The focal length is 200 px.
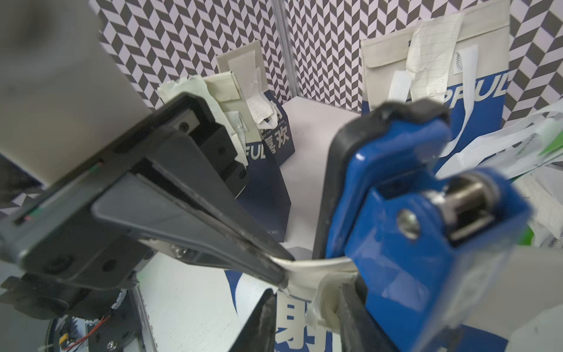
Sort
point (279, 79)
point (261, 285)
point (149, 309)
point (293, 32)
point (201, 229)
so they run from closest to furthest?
point (201, 229)
point (261, 285)
point (149, 309)
point (293, 32)
point (279, 79)

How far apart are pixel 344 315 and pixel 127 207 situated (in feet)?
0.307

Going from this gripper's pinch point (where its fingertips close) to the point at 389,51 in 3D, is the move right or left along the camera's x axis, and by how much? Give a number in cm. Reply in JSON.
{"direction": "right", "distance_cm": 12.8}

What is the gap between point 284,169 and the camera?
52.6 centimetres

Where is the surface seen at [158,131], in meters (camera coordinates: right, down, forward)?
(-0.065, -0.023, 0.095)

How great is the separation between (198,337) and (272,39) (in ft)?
2.645

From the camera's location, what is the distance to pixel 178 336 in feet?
1.019

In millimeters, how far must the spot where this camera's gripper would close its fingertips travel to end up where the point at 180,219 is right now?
65

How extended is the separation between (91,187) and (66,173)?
15 millimetres

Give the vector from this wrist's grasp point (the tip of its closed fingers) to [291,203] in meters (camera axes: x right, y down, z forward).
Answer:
(-0.006, -0.007, 0.348)

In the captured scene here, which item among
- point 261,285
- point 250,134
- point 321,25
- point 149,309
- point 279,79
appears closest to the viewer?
point 261,285

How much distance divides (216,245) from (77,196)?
2.17 inches

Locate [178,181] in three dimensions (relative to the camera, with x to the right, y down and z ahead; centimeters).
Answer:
(-5.1, 0.0, 8.8)

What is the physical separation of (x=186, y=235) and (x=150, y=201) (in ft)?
0.066

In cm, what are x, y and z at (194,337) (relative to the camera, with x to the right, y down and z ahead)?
(-15.3, 22.5, 30.6)

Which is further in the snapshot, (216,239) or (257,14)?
(257,14)

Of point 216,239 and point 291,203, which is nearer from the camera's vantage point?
point 216,239

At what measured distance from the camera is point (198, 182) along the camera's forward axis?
0.295ft

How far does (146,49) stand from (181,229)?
0.605 m

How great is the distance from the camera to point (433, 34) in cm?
25.7

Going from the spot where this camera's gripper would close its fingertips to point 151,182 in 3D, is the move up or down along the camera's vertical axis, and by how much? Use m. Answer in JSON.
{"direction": "up", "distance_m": 0.051}

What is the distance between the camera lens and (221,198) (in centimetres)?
9.0

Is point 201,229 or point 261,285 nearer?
point 201,229

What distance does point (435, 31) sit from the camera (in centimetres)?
25.5

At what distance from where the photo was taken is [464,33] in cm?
25.8

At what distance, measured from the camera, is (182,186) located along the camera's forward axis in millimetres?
88

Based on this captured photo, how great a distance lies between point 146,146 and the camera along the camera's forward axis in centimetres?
9.0
